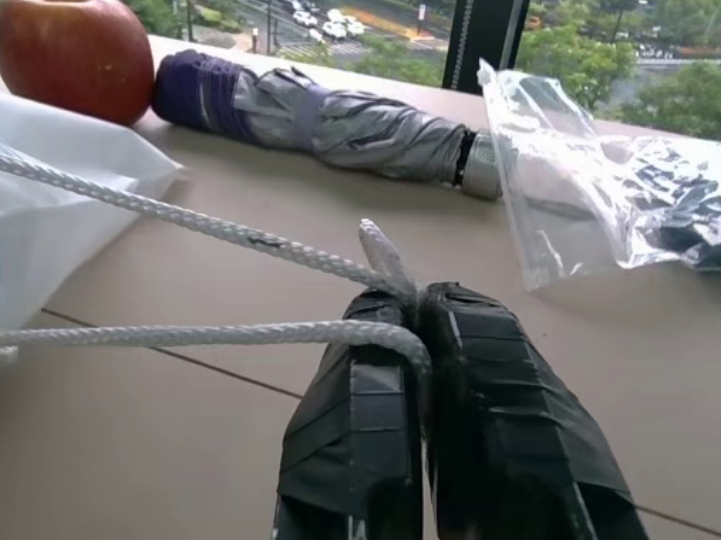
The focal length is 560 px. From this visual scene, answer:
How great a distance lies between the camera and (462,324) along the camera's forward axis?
75 mm

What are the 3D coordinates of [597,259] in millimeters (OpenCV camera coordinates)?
(109, -5, 260)

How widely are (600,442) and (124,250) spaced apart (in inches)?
9.17

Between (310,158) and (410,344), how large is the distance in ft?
0.95

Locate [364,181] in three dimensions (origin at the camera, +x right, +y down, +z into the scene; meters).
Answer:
(0.002, -0.053, 0.330)

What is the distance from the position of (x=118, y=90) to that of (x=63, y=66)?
0.03m

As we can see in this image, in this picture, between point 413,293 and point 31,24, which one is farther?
point 31,24

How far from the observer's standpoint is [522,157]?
28.7 centimetres

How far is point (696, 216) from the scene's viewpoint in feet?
0.92

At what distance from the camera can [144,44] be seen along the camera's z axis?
1.100 ft

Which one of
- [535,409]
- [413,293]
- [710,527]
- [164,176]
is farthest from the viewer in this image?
[164,176]

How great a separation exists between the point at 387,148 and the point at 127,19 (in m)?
0.17

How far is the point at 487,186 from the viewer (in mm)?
315

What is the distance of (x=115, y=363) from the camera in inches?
7.54

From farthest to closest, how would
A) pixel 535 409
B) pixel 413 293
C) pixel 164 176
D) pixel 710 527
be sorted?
pixel 164 176
pixel 710 527
pixel 413 293
pixel 535 409

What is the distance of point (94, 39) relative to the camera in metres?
0.32

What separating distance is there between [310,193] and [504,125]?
11.1cm

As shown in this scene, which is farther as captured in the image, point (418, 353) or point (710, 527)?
point (710, 527)

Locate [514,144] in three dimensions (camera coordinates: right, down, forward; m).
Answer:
(0.080, -0.066, 0.291)

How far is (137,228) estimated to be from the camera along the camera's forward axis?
0.27m

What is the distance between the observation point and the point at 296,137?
341 millimetres

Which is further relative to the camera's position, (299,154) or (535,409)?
(299,154)

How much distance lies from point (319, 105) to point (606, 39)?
0.71m
